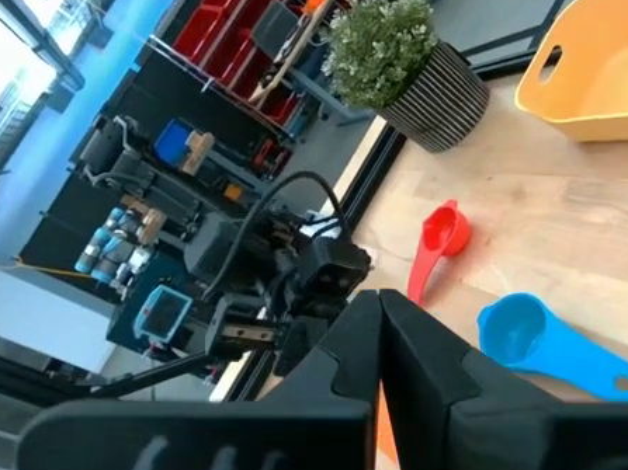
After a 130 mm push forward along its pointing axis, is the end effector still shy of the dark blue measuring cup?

yes

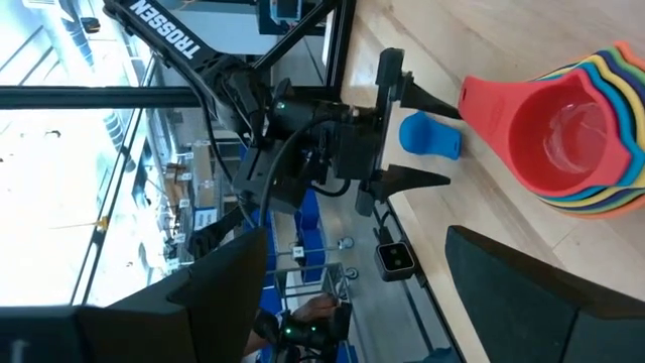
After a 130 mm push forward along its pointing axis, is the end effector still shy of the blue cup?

yes

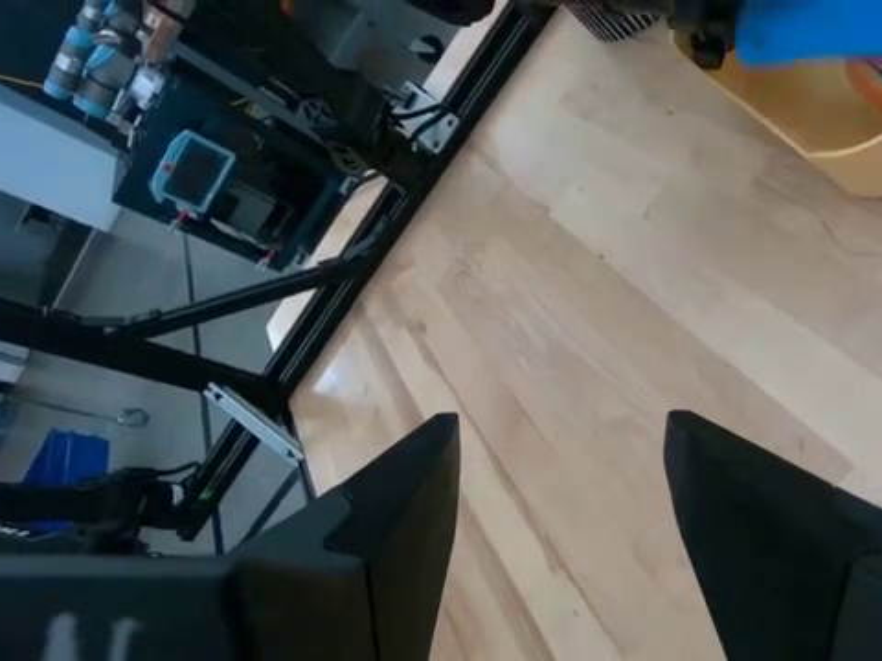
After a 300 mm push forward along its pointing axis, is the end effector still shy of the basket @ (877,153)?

no

